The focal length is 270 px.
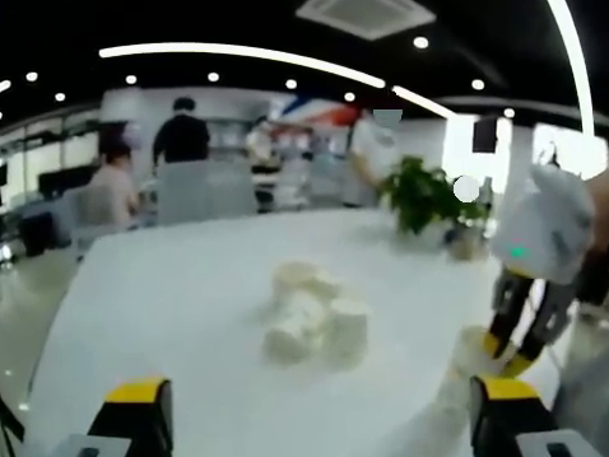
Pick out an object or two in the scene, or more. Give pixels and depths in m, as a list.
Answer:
- potted plant (424, 195): 0.751 m

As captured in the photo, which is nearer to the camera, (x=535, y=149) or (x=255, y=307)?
(x=255, y=307)

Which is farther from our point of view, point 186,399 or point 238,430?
point 186,399

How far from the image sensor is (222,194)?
1.162 metres

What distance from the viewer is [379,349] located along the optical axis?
14.34 inches

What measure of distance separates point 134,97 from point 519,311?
17.810 feet

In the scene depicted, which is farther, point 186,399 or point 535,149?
point 535,149

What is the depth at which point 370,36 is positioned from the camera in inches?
91.15

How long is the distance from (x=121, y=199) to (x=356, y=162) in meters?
1.665

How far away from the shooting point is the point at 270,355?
0.344 meters

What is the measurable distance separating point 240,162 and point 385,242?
0.731m

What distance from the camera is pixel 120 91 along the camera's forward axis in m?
3.570

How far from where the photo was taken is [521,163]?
389.9cm

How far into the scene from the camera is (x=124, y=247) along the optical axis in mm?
750

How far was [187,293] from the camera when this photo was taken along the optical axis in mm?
500

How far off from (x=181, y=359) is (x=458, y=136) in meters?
6.298

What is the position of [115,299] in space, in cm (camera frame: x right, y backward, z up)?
(-39.2, -44.5, -13.0)

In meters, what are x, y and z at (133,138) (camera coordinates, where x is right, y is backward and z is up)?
(-1.839, -2.403, 1.041)
